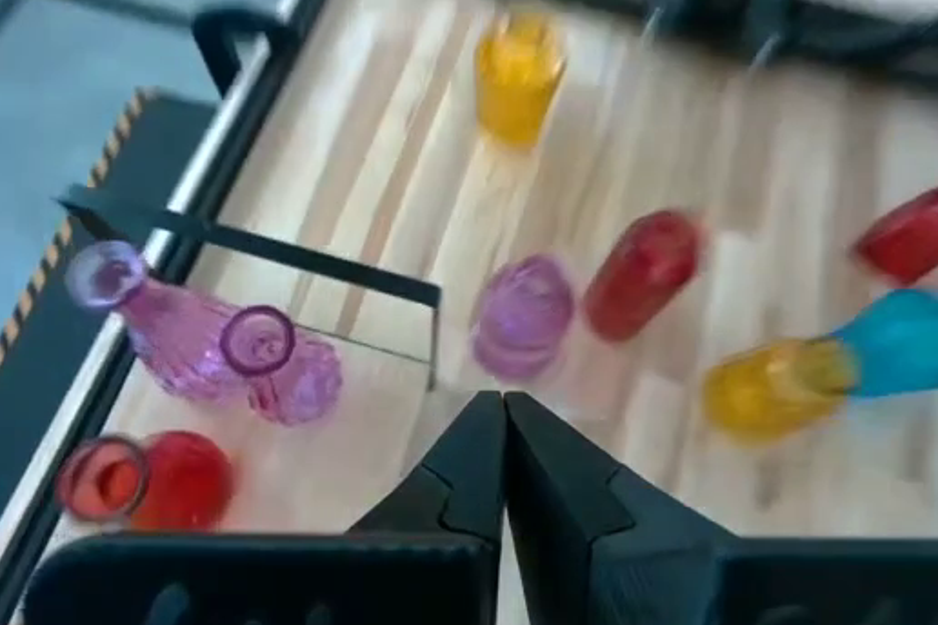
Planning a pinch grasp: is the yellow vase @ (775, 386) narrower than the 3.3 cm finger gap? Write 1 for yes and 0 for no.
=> 0
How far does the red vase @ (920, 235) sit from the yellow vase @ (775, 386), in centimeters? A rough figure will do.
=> 19
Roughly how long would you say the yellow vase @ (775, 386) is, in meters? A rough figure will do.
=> 0.11
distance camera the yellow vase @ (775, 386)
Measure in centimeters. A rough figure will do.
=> 37
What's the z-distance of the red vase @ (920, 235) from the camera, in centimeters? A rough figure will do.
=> 44
